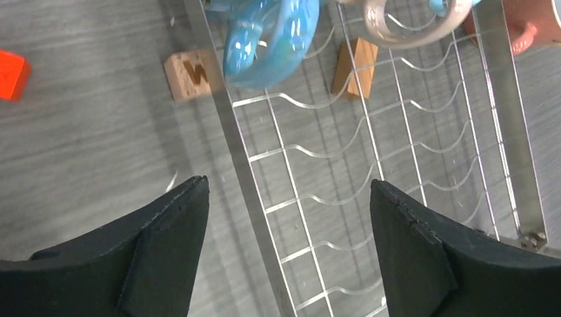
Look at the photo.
> Tell me the distance between the spot at [317, 175] and the spot at [485, 269]. (in mm) Tell me briefly.
About 277mm.
> When you look at this picture and think about how far things are from the camera, which would you say is nearer, the spot at [435, 240] or the spot at [163, 101]? Tell me briefly.
It's the spot at [435, 240].
> For this image, determine the depth of the spot at [485, 269]. (in mm) Tell me briefly.
I'd estimate 61mm.
> farther from camera: the spot at [317, 175] than the spot at [200, 163]? Return a boolean.
True
> how far away is the spot at [247, 241] from the camera in this shot
(in mm) Tell me briefly.
It's roughly 311mm from the lens.
> Less than 300mm between the lens and the spot at [549, 175]? Return a boolean.
False
> how far the spot at [200, 163] from the spot at [247, 241]
(in mm) Tell me briefly.
Roughly 75mm in a straight line.
